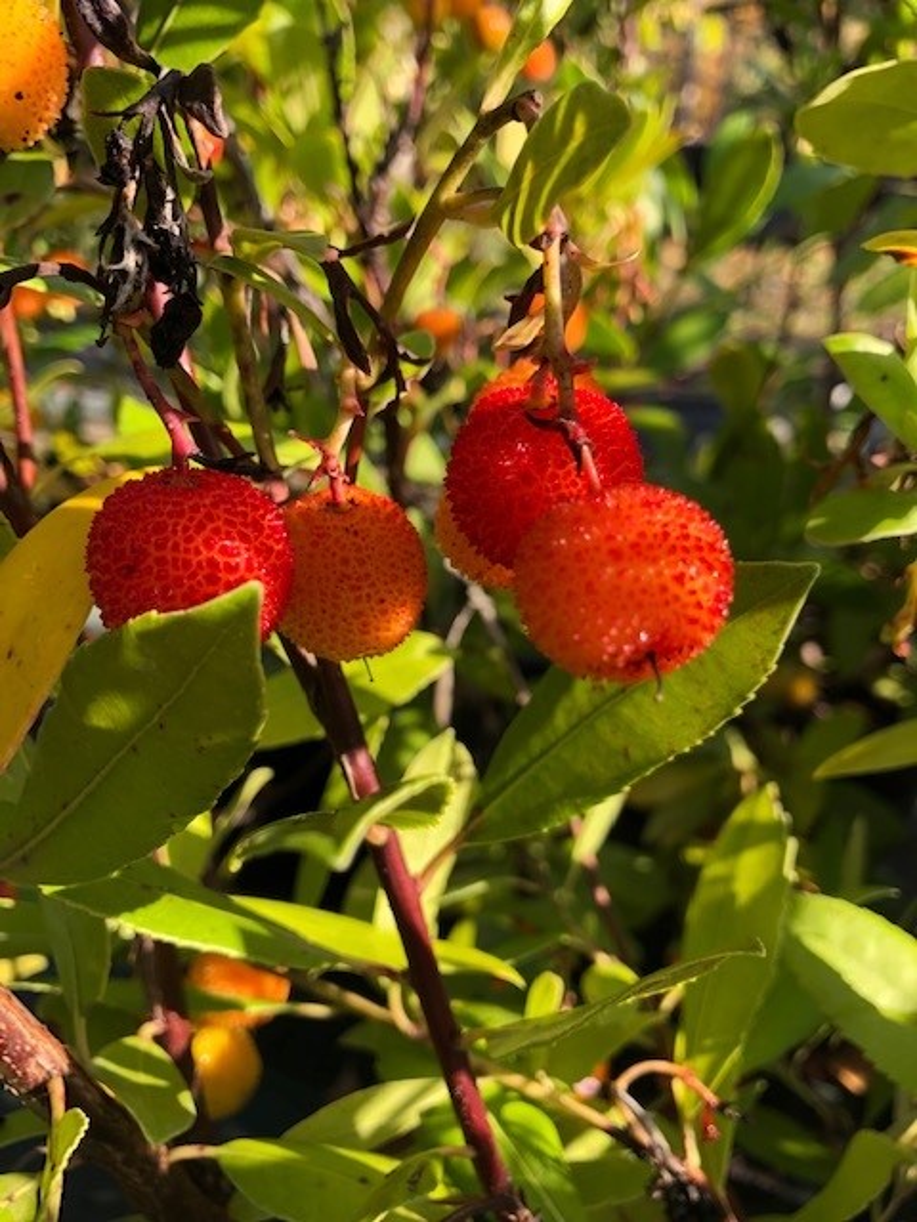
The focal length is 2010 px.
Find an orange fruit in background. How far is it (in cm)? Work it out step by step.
Position in the image: (352, 573)
Edges: (352, 485), (352, 659)
Size in the image = 659 - 485 = 174 px
True size ≈ 1.8 cm
Depth = focal length * true size / size in the image = 2010 * 1.8 / 174 = 20.8 cm
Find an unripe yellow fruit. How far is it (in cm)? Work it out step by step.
Position in the image: (226, 1068)
Edges: (222, 1028), (228, 1116)
Size in the image = sqrt((228 - 222)^2 + (1116 - 1028)^2) = 88 px
True size ≈ 1.3 cm
Depth = focal length * true size / size in the image = 2010 * 1.3 / 88 = 29.7 cm
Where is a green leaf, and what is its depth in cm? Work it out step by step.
Position in the image: (734, 925)
Edges: (707, 1169), (761, 791)
Size in the image = sqrt((761 - 707)^2 + (1169 - 791)^2) = 382 px
True size ≈ 5.0 cm
Depth = focal length * true size / size in the image = 2010 * 5.0 / 382 = 26.3 cm
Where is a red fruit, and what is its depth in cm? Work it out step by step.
Position in the image: (623, 583)
Edges: (518, 604), (730, 562)
Size in the image = sqrt((730 - 518)^2 + (604 - 562)^2) = 216 px
True size ≈ 2.0 cm
Depth = focal length * true size / size in the image = 2010 * 2.0 / 216 = 18.6 cm
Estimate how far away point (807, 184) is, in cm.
39.6
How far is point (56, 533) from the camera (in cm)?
21.8
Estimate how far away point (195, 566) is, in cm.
19.3
